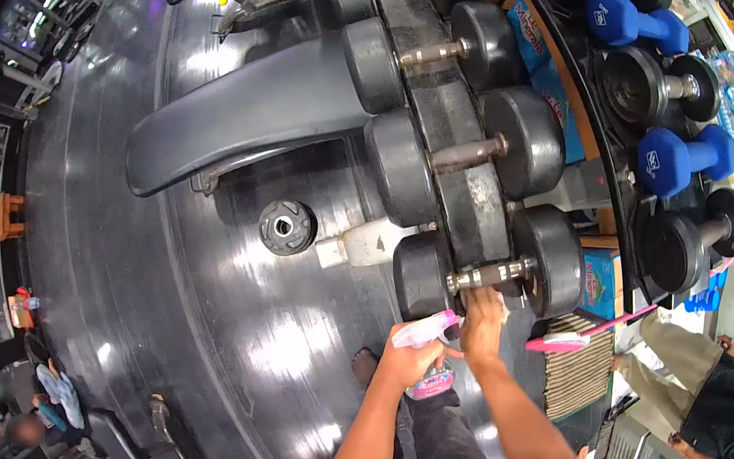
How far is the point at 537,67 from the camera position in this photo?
3.296ft

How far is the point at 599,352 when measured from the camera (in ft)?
3.531

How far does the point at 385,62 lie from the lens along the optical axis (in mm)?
406

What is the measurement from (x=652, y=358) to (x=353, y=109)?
2356 millimetres

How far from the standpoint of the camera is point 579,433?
1.134m

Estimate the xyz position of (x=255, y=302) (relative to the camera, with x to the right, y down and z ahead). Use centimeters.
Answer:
(-45.3, 28.5, 110.4)

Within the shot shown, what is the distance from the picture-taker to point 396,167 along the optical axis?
1.270 feet

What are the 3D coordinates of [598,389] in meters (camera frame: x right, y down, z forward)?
(1.285, 0.897, 1.088)

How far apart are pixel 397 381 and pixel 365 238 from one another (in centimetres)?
37.0

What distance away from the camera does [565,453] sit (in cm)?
24.0

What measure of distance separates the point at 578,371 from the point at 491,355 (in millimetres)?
1153

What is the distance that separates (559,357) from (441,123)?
1242mm

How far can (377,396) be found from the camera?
342 millimetres

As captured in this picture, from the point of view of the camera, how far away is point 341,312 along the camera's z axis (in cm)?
109.2

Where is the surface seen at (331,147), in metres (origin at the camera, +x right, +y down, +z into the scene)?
(-0.136, -0.309, 1.080)

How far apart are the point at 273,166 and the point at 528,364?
1376 millimetres

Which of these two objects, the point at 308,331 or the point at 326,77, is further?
the point at 308,331

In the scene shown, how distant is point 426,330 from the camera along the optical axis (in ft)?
1.190

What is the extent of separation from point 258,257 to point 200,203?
14.28 inches
